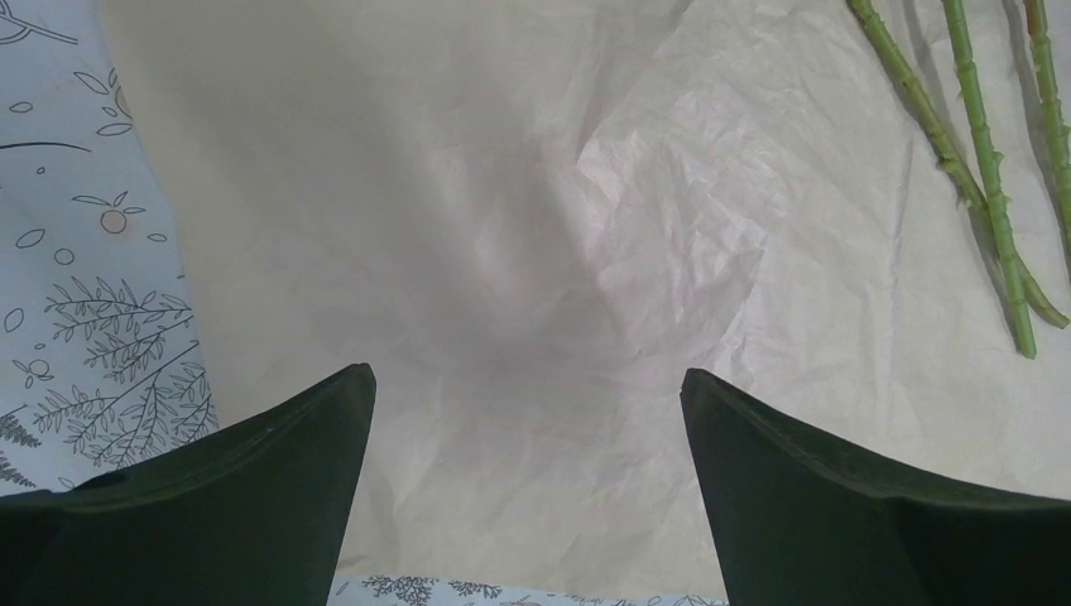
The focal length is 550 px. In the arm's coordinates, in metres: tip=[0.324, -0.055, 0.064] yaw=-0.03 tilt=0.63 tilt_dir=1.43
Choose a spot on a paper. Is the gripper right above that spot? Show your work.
Paper: at (529, 201)
Where the gripper would land: (519, 323)
Error right in the image ≈ 0.004 m
Error up in the image ≈ 0.045 m
Image right, in the arm's axes = (cos(yaw), sin(yaw)) = (cos(-0.03), sin(-0.03)) = (1.000, -0.030)
Image up, in the arm's axes = (-sin(yaw), cos(yaw)) = (0.030, 1.000)
Move = error right × image right + error up × image up = 0.004 × (1.000, -0.030) + 0.045 × (0.030, 1.000) = (0.005, 0.045) m
Target = tip + move = (0.324, -0.055) + (0.005, 0.045) = (0.329, -0.010) m
Length of the move = √(0.005² + 0.045²) = 0.045 m
Lined up (within 0.02 m)? 0.045 ≥ 0.02, so no
